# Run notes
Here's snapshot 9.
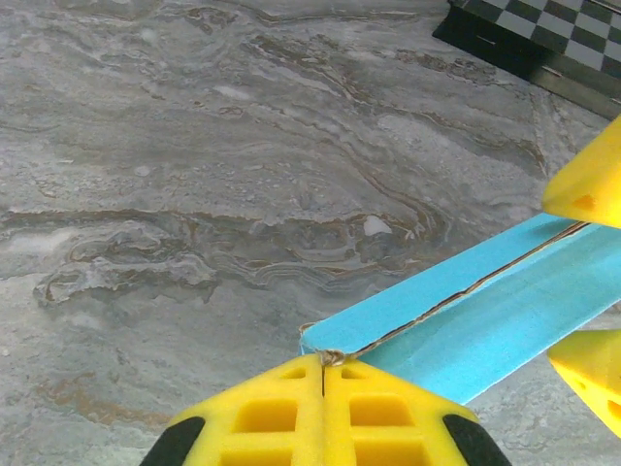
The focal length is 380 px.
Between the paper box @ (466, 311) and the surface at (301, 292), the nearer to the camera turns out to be the paper box @ (466, 311).
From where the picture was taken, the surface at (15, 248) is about 23.6 centimeters away.
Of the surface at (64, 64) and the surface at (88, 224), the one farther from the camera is the surface at (64, 64).
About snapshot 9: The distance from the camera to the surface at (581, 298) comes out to 13.6 centimeters.
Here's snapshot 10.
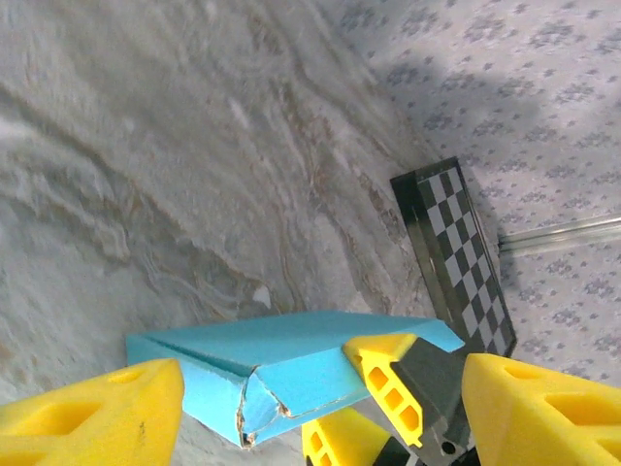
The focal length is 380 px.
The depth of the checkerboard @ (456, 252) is 58.4 centimeters.
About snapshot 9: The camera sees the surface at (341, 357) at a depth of 8.5 centimeters.
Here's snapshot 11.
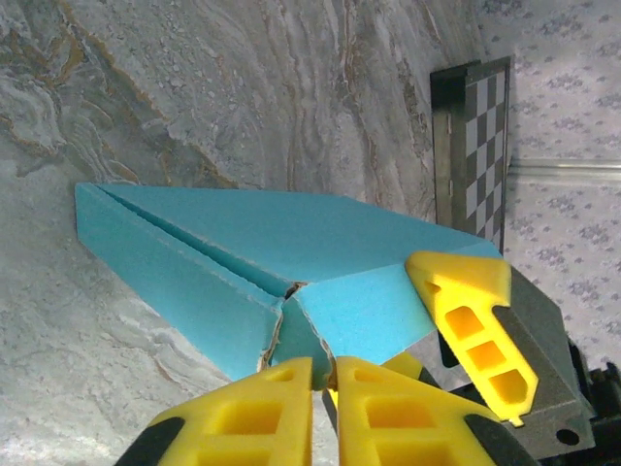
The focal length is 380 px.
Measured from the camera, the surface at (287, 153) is 27.4 centimeters away.
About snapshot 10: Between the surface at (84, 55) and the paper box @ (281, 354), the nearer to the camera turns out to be the paper box @ (281, 354).
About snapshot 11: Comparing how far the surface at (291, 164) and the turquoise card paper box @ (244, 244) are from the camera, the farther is the surface at (291, 164).
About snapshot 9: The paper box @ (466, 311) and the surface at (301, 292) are 14.6 centimeters apart.
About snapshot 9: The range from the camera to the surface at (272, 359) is 22.7 centimeters.
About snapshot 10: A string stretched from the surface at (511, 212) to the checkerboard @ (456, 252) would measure 35.5 centimeters.
